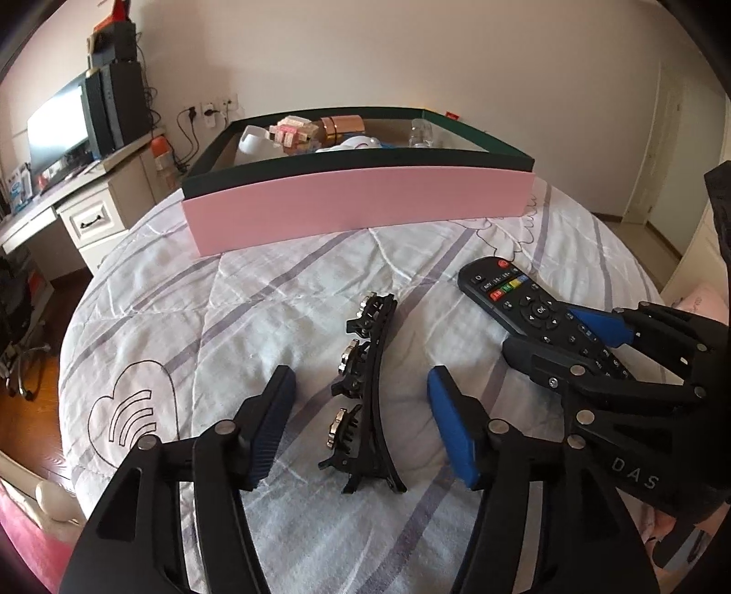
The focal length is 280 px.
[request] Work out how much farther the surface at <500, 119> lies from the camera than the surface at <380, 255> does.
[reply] The surface at <500, 119> is more remote from the camera than the surface at <380, 255> by 39 inches.
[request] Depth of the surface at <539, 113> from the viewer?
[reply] By my estimate, the surface at <539, 113> is 45 inches from the camera.
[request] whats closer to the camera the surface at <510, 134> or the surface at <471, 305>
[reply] Of the surface at <510, 134> and the surface at <471, 305>, the camera is closer to the surface at <471, 305>.
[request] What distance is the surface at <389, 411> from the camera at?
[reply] The surface at <389, 411> has a depth from the camera of 4 inches.
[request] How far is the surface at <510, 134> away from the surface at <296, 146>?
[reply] The segment joining the surface at <510, 134> and the surface at <296, 146> has a length of 62 inches.
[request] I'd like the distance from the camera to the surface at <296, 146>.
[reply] From the viewpoint of this photo, the surface at <296, 146> is 10 inches away.
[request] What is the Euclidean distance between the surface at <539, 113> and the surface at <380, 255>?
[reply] Measured in 3D, the distance from the surface at <539, 113> to the surface at <380, 255> is 72 inches.
